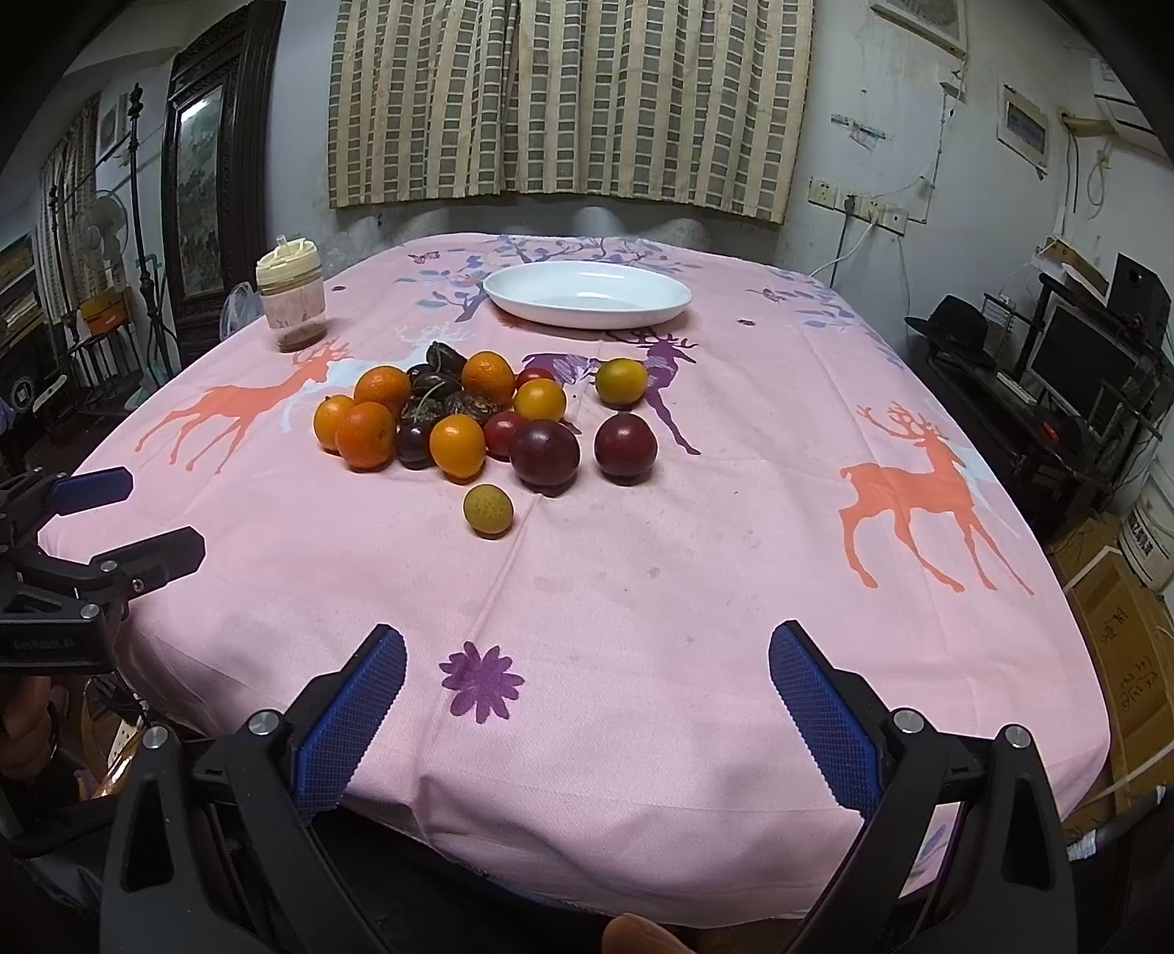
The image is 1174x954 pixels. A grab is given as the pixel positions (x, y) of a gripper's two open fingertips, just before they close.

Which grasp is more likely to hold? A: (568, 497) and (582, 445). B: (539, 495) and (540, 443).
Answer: B

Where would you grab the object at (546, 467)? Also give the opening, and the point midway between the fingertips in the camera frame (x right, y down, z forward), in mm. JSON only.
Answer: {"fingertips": [[501, 459], [587, 476]], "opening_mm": 54, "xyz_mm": [-28, -20, 268]}

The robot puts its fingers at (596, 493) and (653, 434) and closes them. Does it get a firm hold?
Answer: Yes

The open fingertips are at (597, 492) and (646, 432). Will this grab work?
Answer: Yes

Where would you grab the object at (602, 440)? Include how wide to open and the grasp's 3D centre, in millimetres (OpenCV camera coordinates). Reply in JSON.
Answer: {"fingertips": [[588, 434], [655, 489]], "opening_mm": 65, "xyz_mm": [18, -25, 277]}

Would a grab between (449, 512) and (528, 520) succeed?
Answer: Yes

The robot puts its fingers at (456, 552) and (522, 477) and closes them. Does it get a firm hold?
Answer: No

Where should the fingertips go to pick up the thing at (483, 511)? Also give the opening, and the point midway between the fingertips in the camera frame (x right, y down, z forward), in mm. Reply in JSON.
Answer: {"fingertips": [[451, 499], [531, 533]], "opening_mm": 53, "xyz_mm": [-54, 8, 241]}

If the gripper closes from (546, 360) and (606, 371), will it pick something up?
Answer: No

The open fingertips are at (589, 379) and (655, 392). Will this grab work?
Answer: Yes

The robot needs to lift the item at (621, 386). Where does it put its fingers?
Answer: [[571, 393], [662, 379]]

